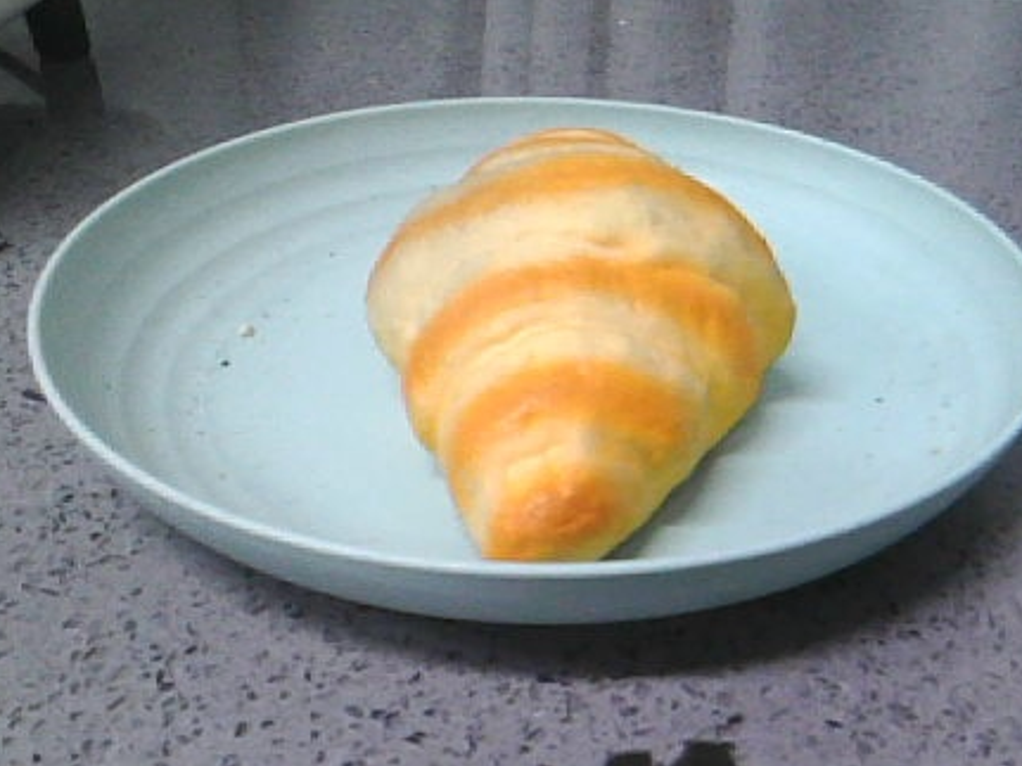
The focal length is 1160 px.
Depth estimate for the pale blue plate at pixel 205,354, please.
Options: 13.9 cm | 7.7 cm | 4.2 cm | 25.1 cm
25.1 cm
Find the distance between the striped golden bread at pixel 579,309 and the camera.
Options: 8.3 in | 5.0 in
8.3 in
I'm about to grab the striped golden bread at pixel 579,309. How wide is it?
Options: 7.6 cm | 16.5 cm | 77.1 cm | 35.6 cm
7.6 cm
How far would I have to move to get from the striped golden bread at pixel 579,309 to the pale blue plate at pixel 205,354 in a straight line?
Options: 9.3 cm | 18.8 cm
9.3 cm
